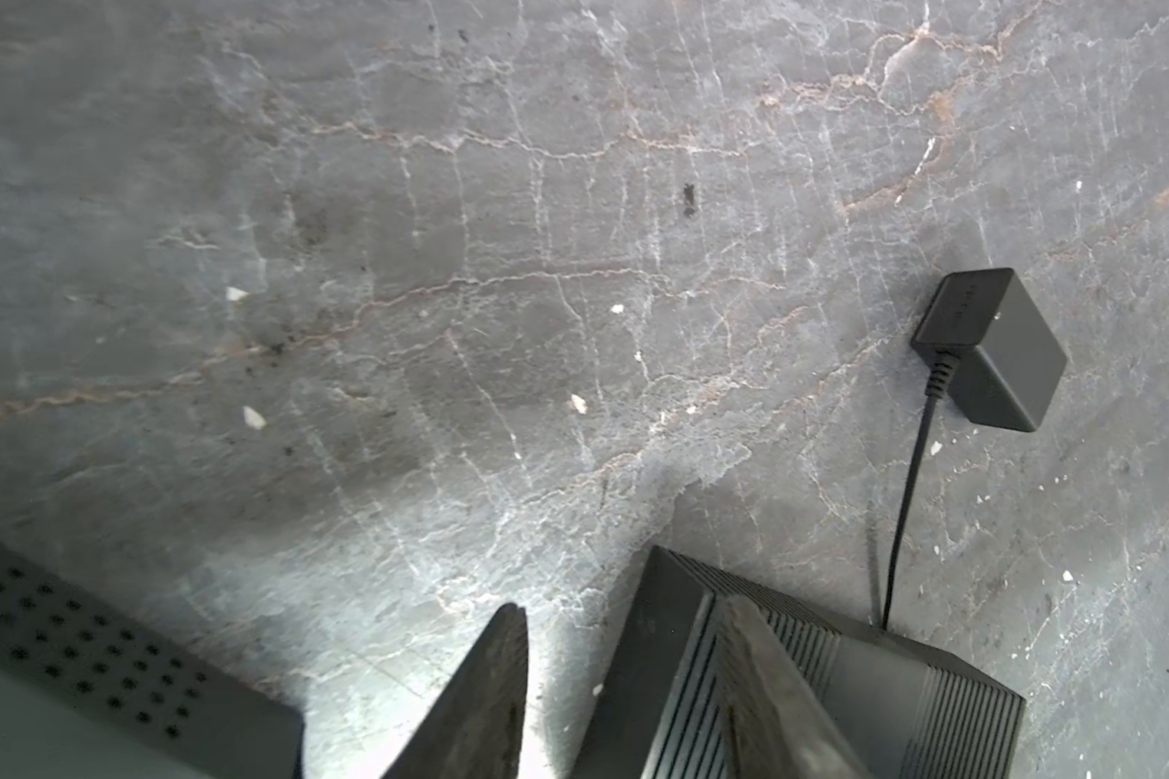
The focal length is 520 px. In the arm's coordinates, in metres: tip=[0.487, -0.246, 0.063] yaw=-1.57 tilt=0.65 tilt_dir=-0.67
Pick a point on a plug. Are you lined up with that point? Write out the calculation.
Plug: at (985, 325)
Spot straight below the gripper: (542, 554)
Gap right in the image ≈ 0.151 m
Gap up in the image ≈ 0.057 m
Image right, in the arm's axes = (cos(yaw), sin(yaw)) = (cos(-1.57), sin(-1.57)) = (0.001, -1.000)
Image up, in the arm's axes = (-sin(yaw), cos(yaw)) = (1.000, 0.001)
Move = gap right × image right + gap up × image up = 0.151 × (0.001, -1.000) + 0.057 × (1.000, 0.001) = (0.057, -0.151) m
New position = tip + move = (0.487, -0.246) + (0.057, -0.151) = (0.544, -0.397) m
Length of the move = √(0.057² + (-0.151)²) = 0.161 m
Lined up (within 0.02 m)? 0.161 ≥ 0.02, so no
